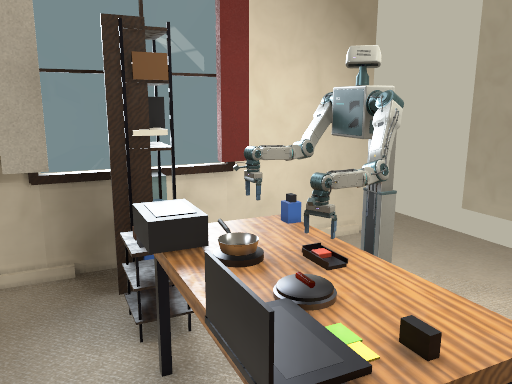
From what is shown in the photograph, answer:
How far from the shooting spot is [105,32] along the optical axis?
2.81m

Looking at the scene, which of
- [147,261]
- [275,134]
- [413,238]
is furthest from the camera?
[413,238]

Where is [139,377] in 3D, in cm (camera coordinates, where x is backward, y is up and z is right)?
(-225.5, -97.0, -60.9)

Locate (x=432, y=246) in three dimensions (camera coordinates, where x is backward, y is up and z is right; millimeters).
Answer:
(-4321, -546, 1770)

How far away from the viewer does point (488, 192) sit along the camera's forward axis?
5.51 metres

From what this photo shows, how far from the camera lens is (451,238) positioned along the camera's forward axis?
4578mm

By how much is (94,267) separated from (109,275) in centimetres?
18.4

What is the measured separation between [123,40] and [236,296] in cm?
238.2

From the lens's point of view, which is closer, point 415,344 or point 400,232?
point 415,344

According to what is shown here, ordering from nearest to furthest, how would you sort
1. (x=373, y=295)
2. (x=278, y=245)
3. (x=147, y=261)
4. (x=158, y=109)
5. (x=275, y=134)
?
1. (x=373, y=295)
2. (x=278, y=245)
3. (x=147, y=261)
4. (x=158, y=109)
5. (x=275, y=134)

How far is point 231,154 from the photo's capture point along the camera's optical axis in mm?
3773

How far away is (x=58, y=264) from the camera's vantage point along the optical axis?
3532mm

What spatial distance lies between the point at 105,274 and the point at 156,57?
71.99 inches

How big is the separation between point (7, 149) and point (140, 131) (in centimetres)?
98.2

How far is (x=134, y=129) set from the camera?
300.2 cm

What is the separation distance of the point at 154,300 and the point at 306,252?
1419 millimetres

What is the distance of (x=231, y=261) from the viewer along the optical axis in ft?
5.51

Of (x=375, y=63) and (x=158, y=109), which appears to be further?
(x=158, y=109)

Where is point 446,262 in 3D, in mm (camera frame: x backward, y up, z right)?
(-3890, -636, 1719)

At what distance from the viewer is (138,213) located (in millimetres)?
1947

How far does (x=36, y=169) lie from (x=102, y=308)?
44.69 inches

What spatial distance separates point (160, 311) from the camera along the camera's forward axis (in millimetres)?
2187

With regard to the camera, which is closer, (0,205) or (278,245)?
(278,245)
